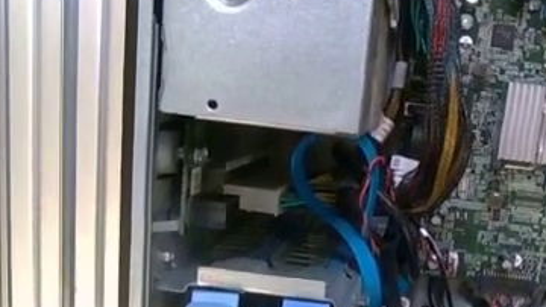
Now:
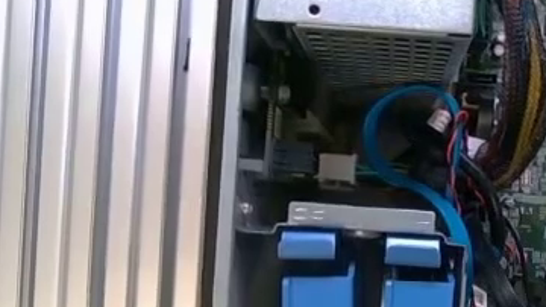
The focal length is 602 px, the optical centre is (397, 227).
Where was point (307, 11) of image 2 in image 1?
[206, 105]
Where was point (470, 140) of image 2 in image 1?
[401, 162]
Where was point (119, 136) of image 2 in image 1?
[80, 118]
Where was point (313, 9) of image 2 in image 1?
[211, 104]
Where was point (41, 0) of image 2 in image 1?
out of view
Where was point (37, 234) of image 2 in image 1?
[9, 207]
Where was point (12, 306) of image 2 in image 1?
out of view
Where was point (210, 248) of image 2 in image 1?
out of view
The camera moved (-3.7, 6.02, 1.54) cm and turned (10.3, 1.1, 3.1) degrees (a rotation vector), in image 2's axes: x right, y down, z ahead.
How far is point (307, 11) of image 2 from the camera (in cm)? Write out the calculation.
Match in image 1: (206, 105)
Lens distortion: small
With the camera's turn undone = (206, 105) rotated by (-10.3, -1.1, -3.1) degrees = (193, 225)
Disparity in y = 225 - 11 = 214 px
Pixels from centre = 225 - 227 = -2 px
Depth = (focal length · move down - pixels from centre · move ahead) / disparity = (602 · 6.02 - (-2) · 1.54) / 214 = (3624.04 - (-3.08)) / 214 = 3627.12 / 214 = 16.9 cm
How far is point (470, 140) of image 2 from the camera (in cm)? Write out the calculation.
Match in image 1: (401, 162)
Lens distortion: small
With the camera's turn undone = (401, 162) rotated by (-10.3, -1.1, -3.1) degrees = (389, 271)
Disparity in y = 271 - 140 = 131 px
Pixels from centre = 271 - 227 = 44 px
Depth = (focal length · move down - pixels from centre · move ahead) / disparity = (602 · 6.02 - 44 · 1.54) / 131 = (3624.04 - 67.76) / 131 = 3556.28 / 131 = 27.1 cm
